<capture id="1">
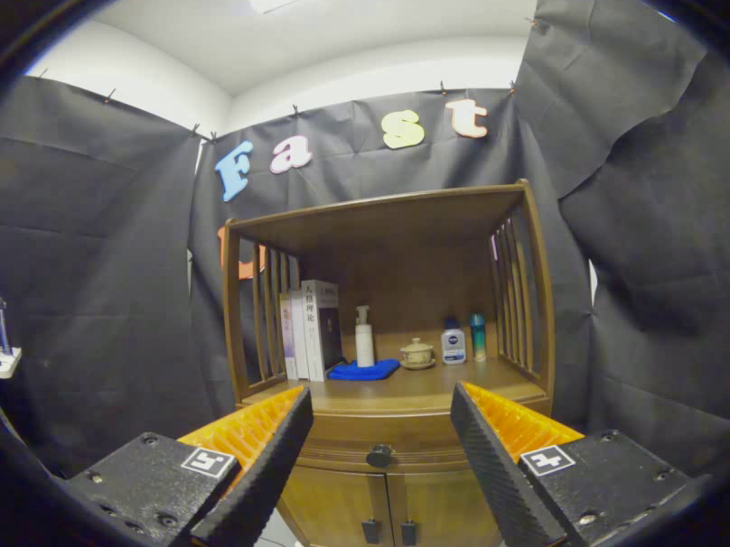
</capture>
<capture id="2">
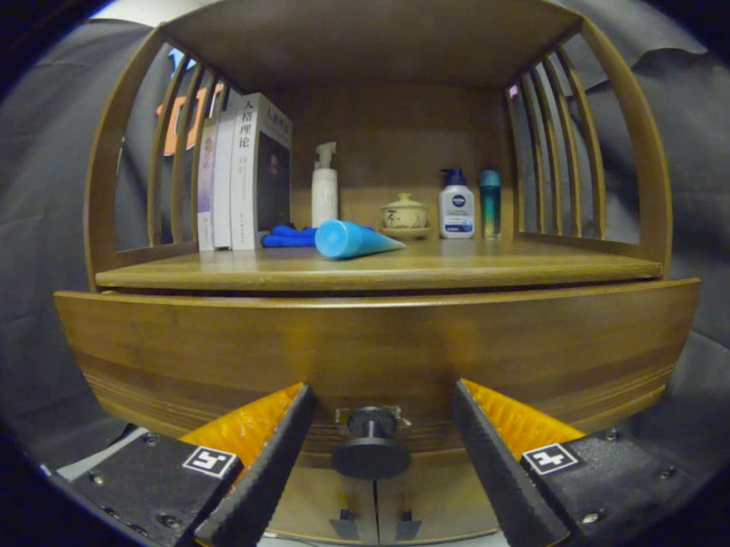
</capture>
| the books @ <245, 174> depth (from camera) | 353 mm |
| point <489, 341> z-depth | 143 mm |
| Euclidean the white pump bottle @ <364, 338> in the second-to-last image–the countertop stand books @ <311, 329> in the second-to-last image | 152 mm |
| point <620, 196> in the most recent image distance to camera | 586 mm |
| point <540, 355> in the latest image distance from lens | 144 mm |
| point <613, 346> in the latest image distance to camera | 142 mm |
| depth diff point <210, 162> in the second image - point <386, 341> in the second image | 205 mm |
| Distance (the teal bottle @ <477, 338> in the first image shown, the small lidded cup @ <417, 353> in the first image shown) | 166 mm |
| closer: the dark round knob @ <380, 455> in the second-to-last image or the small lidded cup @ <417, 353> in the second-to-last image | the dark round knob |
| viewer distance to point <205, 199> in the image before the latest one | 1333 mm |
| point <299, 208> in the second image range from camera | 513 mm |
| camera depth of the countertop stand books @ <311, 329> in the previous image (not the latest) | 647 mm |
